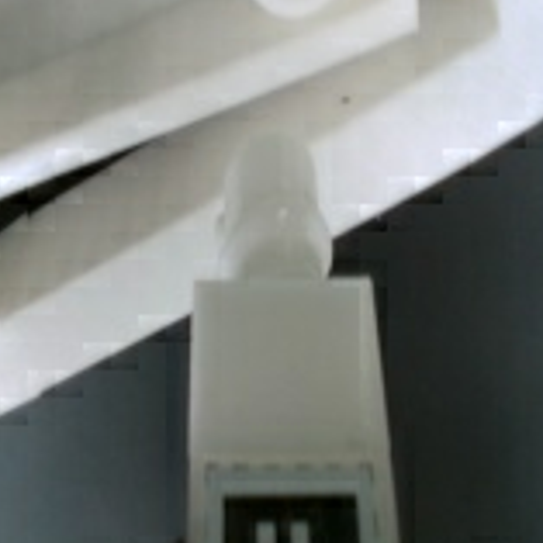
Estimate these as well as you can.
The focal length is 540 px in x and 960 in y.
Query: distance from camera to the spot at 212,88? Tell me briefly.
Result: I'd estimate 14.4 cm.
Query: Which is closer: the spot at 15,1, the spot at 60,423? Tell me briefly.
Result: The spot at 15,1 is nearer.
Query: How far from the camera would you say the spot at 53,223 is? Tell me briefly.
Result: The camera is 18.3 cm from the spot at 53,223.
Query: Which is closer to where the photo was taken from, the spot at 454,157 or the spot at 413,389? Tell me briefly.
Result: The spot at 454,157 sits closer.
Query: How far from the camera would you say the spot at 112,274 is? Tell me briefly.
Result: About 16.7 cm.
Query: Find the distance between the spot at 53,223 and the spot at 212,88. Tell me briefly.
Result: The distance is about 7.2 cm.
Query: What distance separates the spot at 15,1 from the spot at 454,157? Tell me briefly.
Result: Around 12.8 cm.
